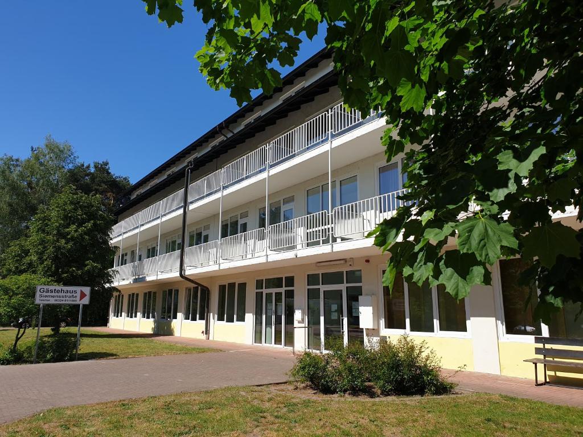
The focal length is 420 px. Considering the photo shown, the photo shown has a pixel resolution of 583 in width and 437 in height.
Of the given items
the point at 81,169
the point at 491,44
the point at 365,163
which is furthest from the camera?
the point at 81,169

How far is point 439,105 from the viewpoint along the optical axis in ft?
11.1

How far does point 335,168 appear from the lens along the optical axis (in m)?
15.1

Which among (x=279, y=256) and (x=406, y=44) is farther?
(x=279, y=256)

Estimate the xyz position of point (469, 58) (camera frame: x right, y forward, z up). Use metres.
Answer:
(1.33, 3.15, 1.20)

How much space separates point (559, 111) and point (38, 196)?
41677 mm

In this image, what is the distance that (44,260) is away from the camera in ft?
76.2

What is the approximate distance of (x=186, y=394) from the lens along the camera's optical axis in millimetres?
7996

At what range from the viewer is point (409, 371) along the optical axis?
7.72 meters

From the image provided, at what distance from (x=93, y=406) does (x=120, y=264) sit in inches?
1252

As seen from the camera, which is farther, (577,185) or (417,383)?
(417,383)

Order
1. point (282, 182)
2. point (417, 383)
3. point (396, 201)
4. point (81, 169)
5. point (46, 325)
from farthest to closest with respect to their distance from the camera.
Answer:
point (81, 169) → point (46, 325) → point (282, 182) → point (396, 201) → point (417, 383)

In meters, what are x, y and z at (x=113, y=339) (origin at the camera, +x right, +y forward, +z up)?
(-9.41, 22.19, -6.41)

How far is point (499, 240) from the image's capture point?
5.75 feet

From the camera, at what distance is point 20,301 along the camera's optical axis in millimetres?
12773

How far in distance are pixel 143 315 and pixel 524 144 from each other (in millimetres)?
32870

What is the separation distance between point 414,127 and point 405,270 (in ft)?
4.63

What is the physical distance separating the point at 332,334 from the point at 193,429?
9500 mm

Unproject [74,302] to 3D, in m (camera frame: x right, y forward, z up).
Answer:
(-6.92, 13.41, -2.68)

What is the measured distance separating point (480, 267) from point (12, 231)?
41580mm

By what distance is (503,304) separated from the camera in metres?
10.2

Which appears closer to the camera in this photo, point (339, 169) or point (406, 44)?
point (406, 44)

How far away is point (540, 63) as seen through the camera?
8.72 ft
